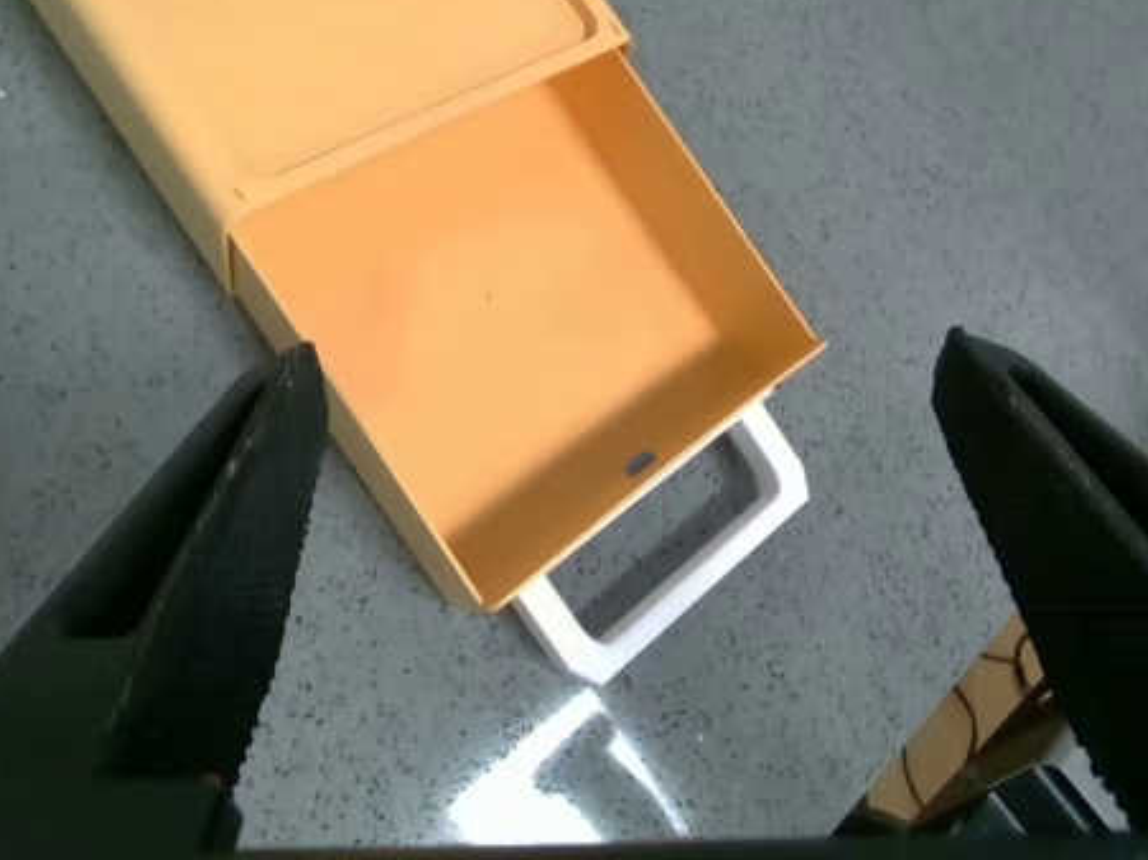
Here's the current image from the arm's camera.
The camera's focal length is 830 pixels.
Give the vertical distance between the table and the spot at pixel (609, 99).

Roughly 4.4 cm

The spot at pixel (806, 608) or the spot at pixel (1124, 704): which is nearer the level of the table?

The spot at pixel (806, 608)

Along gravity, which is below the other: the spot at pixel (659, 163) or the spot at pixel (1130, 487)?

The spot at pixel (659, 163)

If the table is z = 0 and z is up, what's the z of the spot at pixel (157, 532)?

Roughly 26.4 cm

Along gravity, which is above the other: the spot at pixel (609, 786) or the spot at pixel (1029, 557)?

The spot at pixel (1029, 557)

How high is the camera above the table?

Roughly 35.6 cm

